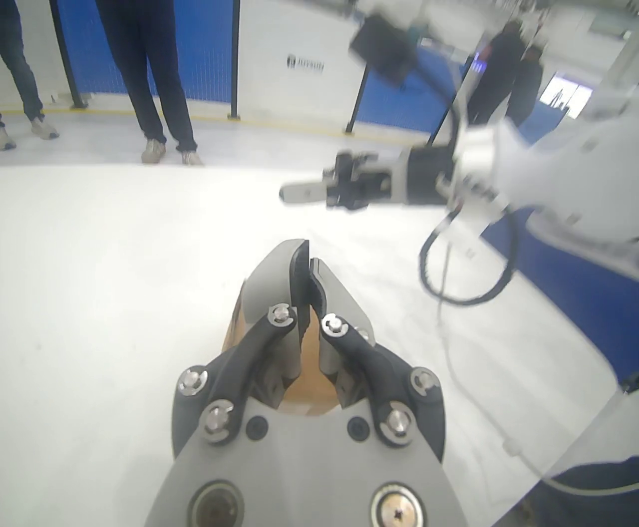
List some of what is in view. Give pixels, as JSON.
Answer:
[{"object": "cardboard", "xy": [304, 349]}]

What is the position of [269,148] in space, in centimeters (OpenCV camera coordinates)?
(-39.3, -110.6, 227.8)

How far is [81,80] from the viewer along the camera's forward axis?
1998mm

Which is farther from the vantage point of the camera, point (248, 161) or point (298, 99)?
point (298, 99)

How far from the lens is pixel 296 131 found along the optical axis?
281.2 cm

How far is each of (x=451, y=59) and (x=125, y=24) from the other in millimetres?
3529

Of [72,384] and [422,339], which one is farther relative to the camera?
[422,339]

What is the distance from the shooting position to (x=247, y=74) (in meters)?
2.382

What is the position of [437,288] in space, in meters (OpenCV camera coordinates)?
(0.198, 0.039, 0.368)

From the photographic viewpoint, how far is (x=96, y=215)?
1.052ft

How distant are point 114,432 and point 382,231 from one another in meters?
0.442

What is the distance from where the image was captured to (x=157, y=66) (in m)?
1.247

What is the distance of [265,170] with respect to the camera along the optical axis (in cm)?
52.1

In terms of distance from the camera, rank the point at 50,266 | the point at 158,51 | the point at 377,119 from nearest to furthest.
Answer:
the point at 50,266 → the point at 158,51 → the point at 377,119

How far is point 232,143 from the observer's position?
7.147 feet

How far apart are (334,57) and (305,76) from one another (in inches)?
14.18

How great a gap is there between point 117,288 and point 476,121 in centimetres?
446.7

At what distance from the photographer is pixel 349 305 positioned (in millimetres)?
103
